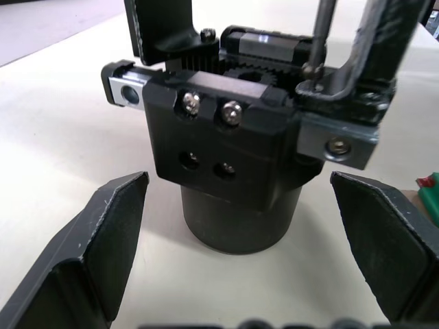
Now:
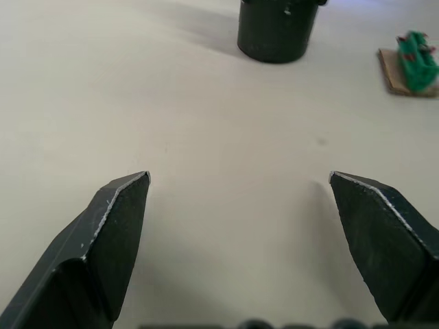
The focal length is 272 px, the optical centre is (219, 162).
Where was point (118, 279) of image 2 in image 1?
on the gripper
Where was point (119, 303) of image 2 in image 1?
on the gripper
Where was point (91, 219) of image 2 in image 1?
on the gripper
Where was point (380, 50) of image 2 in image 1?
[393, 187]
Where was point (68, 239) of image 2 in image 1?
on the gripper
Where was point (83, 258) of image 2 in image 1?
on the gripper
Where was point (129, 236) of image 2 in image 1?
on the gripper
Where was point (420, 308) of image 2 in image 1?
on the gripper
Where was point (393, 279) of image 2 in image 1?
on the gripper
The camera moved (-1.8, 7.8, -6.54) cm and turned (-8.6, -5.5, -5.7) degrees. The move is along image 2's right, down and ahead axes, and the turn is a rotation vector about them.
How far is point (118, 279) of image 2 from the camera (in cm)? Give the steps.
Same point in image 1: it moves with the camera, so can't triangulate
Depth by eye ≈ 6.9 cm
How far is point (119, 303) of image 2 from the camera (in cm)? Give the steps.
Same point in image 1: it moves with the camera, so can't triangulate
Depth by eye ≈ 7.0 cm
